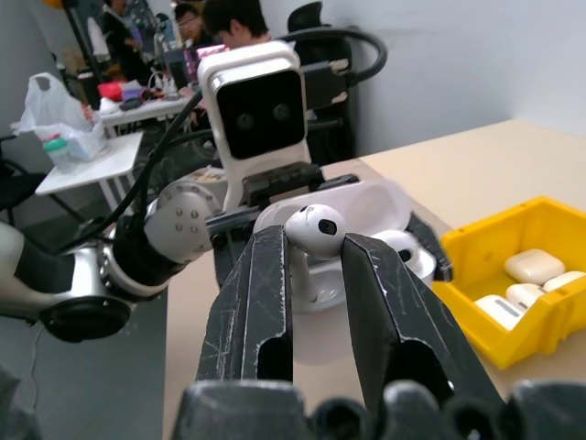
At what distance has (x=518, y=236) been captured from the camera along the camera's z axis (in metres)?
0.382

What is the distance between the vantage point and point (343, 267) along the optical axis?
94 mm

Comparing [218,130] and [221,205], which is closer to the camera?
[218,130]

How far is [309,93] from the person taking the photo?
0.595 ft

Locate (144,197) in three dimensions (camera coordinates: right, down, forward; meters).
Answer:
(-0.102, -0.014, 0.254)

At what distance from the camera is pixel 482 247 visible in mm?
363

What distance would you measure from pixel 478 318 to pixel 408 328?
28.2 centimetres

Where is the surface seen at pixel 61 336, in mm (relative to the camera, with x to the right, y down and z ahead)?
(-181, 95, 283)

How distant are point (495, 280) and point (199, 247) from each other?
1.019 feet

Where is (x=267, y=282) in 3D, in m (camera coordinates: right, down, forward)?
(-0.004, 0.013, 0.069)

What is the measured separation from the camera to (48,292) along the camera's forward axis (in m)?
0.270

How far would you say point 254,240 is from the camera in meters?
0.087

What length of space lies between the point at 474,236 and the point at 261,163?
0.866ft

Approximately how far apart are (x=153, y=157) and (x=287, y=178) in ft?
0.359

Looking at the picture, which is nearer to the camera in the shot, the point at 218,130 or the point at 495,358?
the point at 218,130

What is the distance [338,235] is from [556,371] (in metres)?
0.297

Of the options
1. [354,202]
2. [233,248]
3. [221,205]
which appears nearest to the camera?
[354,202]

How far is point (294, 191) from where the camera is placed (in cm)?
17.1

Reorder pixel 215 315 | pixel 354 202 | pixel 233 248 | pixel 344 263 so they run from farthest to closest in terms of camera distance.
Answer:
pixel 233 248 > pixel 354 202 > pixel 344 263 > pixel 215 315

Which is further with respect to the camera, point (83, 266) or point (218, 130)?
point (83, 266)

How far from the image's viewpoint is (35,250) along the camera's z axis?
0.272 m

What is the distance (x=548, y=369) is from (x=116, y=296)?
35.2cm

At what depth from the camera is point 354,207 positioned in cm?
12.4
